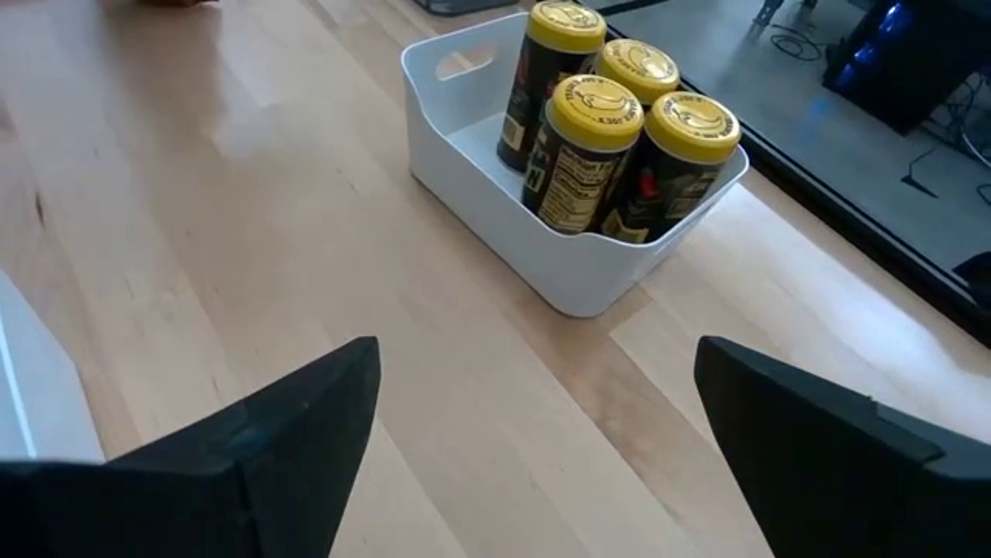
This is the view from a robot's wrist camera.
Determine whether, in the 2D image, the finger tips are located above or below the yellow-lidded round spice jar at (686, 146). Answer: below
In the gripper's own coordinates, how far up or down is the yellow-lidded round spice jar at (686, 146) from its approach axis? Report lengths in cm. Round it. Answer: up: 3 centimeters
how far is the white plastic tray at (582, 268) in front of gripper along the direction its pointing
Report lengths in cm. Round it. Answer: around 16 centimeters
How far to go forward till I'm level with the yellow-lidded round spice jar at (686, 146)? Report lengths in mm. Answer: around 166 millimeters
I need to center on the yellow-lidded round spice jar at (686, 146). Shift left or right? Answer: right
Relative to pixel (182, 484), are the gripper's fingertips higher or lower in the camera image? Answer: higher
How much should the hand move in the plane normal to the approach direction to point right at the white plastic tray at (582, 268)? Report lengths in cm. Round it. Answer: right: 4 centimeters, down: 3 centimeters
